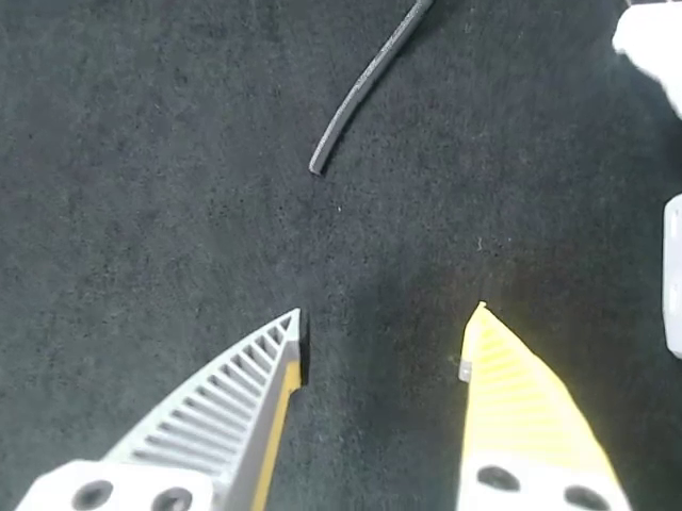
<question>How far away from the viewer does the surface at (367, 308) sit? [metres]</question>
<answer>0.157 m</answer>
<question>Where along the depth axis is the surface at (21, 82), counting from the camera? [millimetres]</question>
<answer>178 mm</answer>
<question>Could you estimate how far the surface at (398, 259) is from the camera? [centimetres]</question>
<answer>15.8 cm</answer>
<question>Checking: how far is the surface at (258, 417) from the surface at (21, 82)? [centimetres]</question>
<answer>16.2 cm</answer>
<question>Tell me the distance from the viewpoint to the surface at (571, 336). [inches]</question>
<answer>5.9 in</answer>
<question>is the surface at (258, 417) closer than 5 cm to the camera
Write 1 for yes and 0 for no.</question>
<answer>0</answer>
